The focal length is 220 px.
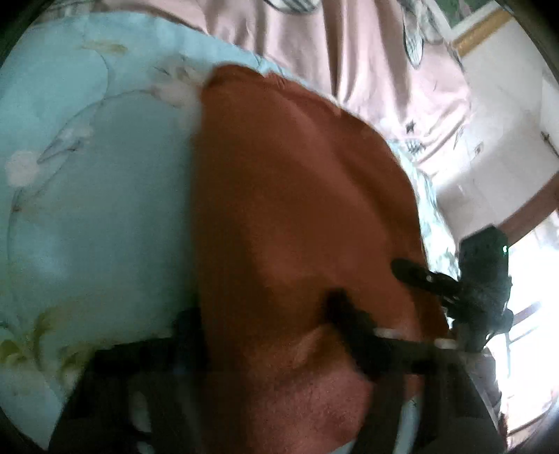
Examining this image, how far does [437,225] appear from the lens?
1.755ft

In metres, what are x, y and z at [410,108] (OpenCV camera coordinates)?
(0.336, -0.312, 0.391)

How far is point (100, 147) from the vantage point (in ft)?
0.283

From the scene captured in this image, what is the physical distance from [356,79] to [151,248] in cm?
43.4

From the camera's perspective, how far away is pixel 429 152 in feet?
1.798

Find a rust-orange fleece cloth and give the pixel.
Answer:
(296,195)

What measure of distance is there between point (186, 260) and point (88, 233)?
2.00 inches

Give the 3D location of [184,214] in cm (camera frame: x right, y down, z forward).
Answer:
(-4.8, -1.0, 10.8)

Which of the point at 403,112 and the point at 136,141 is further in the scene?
the point at 403,112

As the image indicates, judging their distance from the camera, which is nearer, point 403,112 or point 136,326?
point 136,326

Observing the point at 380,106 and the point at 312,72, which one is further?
the point at 380,106

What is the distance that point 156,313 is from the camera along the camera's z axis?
0.256 feet

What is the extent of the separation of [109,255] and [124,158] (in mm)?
59

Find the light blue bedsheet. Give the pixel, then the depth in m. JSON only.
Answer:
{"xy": [98, 210], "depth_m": 0.077}

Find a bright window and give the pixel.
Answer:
(531, 314)

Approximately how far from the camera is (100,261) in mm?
70

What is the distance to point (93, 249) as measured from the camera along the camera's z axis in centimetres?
6.9

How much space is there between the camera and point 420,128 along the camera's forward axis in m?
0.453

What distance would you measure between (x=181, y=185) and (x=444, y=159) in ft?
2.985

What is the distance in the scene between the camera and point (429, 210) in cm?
52.6
